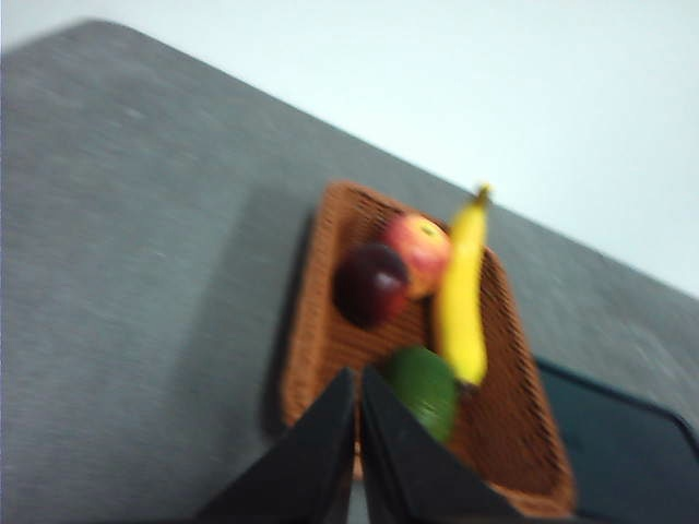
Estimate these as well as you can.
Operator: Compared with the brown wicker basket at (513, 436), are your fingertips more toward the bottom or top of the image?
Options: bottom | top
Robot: top
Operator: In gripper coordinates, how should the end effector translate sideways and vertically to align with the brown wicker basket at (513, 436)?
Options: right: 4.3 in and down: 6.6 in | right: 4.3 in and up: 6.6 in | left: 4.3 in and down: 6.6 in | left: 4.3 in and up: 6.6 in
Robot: right: 4.3 in and down: 6.6 in
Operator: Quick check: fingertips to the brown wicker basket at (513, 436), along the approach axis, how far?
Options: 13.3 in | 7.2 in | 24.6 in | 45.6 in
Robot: 7.2 in
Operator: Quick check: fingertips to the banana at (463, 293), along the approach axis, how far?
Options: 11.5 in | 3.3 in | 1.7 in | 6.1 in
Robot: 11.5 in
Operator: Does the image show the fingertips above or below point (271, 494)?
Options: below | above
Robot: above
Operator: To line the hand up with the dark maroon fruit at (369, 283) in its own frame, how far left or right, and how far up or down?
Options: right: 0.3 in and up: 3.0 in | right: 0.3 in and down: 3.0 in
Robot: right: 0.3 in and down: 3.0 in
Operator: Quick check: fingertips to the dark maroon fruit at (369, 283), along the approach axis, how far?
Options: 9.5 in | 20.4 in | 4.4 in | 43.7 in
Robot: 9.5 in
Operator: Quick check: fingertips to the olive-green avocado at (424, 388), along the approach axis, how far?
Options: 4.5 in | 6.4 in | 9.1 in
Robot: 6.4 in
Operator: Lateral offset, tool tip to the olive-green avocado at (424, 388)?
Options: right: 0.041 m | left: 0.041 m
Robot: right: 0.041 m
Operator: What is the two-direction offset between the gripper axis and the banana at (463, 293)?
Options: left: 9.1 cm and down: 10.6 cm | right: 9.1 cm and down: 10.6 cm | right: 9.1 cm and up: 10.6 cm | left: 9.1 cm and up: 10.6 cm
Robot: right: 9.1 cm and down: 10.6 cm
